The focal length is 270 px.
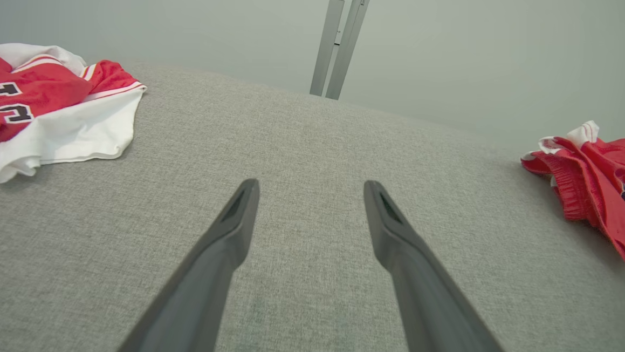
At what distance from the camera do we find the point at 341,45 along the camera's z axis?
24.29 inches

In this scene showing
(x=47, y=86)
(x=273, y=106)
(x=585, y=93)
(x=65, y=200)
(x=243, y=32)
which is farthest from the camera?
(x=585, y=93)

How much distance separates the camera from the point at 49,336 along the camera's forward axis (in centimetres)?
11.8

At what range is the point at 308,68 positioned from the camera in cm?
64.8

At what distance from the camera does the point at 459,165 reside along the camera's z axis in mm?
310

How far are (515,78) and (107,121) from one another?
2.751 feet

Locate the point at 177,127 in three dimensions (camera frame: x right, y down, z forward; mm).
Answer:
(-132, -48, 250)

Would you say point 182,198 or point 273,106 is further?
point 273,106

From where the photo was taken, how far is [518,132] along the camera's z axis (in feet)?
2.456

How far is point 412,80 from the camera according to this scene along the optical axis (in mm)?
664

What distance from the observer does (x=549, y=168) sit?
294 mm

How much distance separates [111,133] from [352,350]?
248mm

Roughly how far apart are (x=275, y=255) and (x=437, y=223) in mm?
142

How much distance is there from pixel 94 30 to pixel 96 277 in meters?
0.721

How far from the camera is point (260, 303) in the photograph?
5.96 inches

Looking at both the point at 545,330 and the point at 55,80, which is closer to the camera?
the point at 545,330

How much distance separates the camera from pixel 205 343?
63 millimetres

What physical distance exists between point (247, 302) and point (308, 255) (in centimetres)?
4.8

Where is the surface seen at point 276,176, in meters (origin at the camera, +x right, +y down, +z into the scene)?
(-0.031, 0.001, 0.227)

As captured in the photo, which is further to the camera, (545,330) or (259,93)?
(259,93)

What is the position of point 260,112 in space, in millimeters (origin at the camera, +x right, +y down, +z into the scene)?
(-61, -75, 306)

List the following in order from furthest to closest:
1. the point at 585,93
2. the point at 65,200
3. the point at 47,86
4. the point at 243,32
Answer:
the point at 585,93, the point at 243,32, the point at 47,86, the point at 65,200

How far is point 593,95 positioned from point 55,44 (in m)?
1.392
